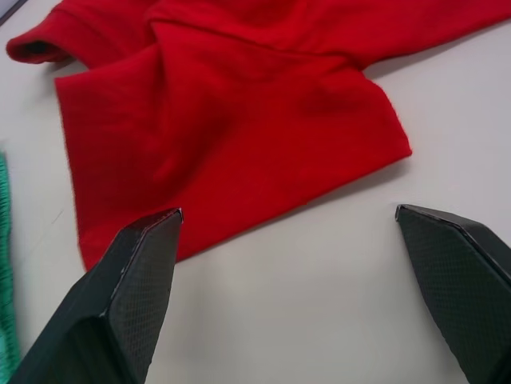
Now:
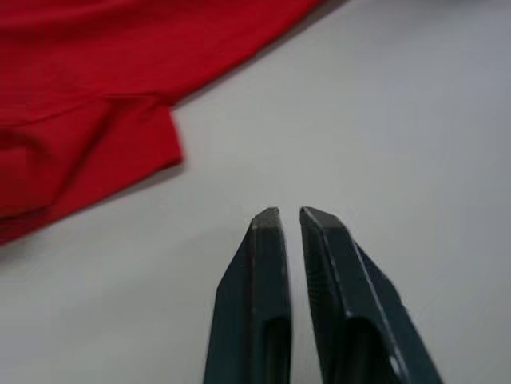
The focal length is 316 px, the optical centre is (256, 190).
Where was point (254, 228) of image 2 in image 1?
on the gripper
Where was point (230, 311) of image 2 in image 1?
on the gripper
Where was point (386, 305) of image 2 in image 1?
on the gripper
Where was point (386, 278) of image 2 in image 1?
on the gripper
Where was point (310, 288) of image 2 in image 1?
on the gripper
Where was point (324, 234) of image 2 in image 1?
on the gripper
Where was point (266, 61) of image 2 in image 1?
out of view
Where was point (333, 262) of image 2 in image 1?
on the gripper
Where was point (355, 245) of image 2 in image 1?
on the gripper
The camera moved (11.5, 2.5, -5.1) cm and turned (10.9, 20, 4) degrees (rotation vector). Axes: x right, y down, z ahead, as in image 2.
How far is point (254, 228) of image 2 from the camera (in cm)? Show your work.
Same point in image 1: it moves with the camera, so can't triangulate
Depth by eye ≈ 7.5 cm
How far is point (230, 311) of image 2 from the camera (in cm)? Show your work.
Same point in image 1: it moves with the camera, so can't triangulate
Depth by eye ≈ 6.1 cm
